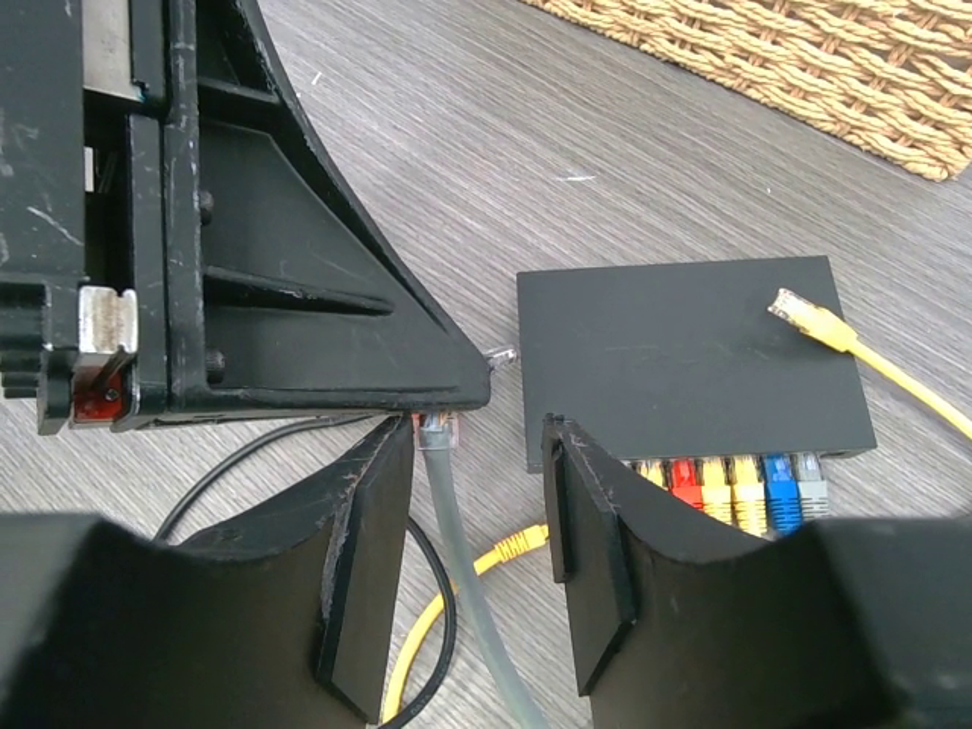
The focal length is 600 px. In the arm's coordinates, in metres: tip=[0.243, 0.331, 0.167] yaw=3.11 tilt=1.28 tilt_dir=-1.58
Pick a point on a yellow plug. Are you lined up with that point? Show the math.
Yellow plug: at (717, 492)
Spot straight below the gripper: (504, 523)
Offset right in the image ≈ 0.098 m
Offset up in the image ≈ 0.011 m
Image right, in the arm's axes = (cos(yaw), sin(yaw)) = (cos(3.11), sin(3.11)) = (-1.000, 0.032)
Image up, in the arm's axes = (-sin(yaw), cos(yaw)) = (-0.032, -1.000)
Move = offset right × image right + offset up × image up = 0.098 × (-1.000, 0.032) + 0.011 × (-0.032, -1.000) = (-0.098, -0.008) m
Target = tip + move = (0.243, 0.331) + (-0.098, -0.008) = (0.145, 0.323) m
Distance to move = √((-0.098)² + (-0.008)²) = 0.098 m
Lined up (within 0.02 m)? 0.098 ≥ 0.02, so no
